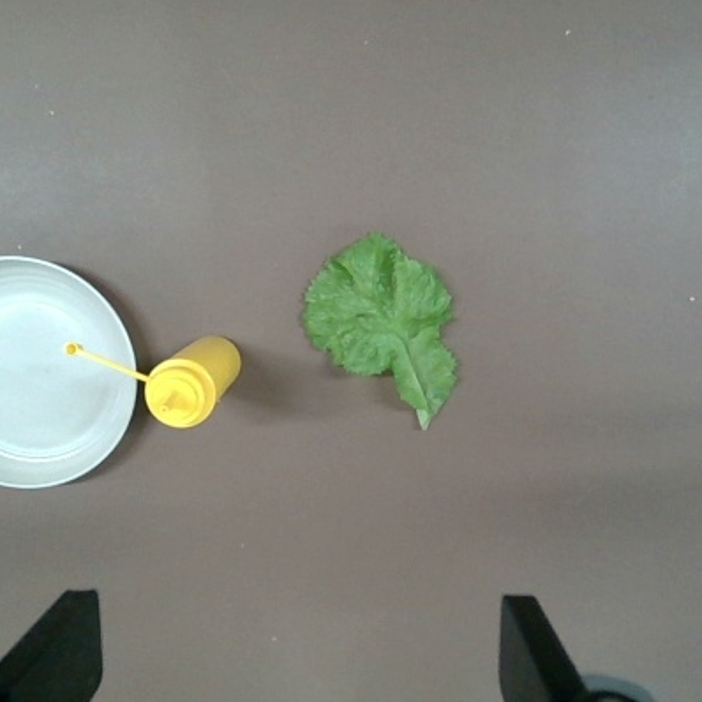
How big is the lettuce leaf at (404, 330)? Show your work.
Physical size ≈ 14.1 cm
Edge pixels: (323, 270), (456, 369)
Size in the image = √((456 - 323)² + (369 - 270)²) = 166 px
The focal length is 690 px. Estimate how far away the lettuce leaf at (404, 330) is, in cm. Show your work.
Depth = focal length × physical size / size in the image = 690 × 14.1 / 166 = 58.6 cm
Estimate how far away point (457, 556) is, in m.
0.621
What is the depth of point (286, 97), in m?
0.562
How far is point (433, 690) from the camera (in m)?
0.641
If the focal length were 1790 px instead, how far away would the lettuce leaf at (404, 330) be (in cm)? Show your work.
Depth = focal length × physical size / size in the image = 1790 × 14.1 / 166 = 152.0 cm
